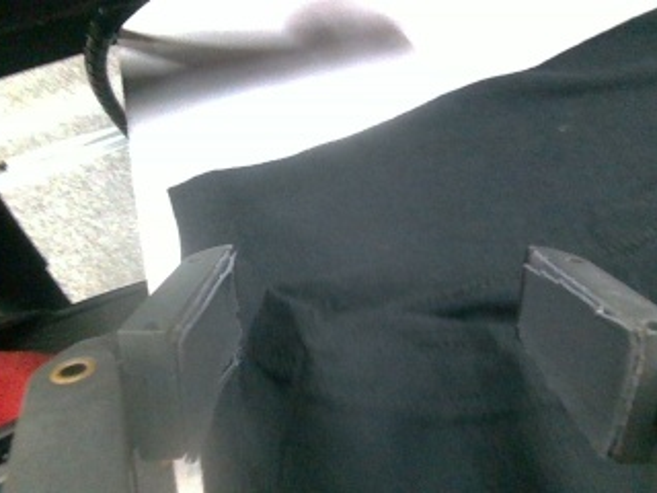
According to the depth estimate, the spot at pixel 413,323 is 0.11 meters from the camera.
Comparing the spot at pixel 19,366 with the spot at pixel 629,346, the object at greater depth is the spot at pixel 19,366.
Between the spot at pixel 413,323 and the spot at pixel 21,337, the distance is 0.31 meters.
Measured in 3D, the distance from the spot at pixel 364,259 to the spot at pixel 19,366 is 0.19 meters.
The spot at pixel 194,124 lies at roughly 0.18 meters from the camera.
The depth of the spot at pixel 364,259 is 0.14 meters.
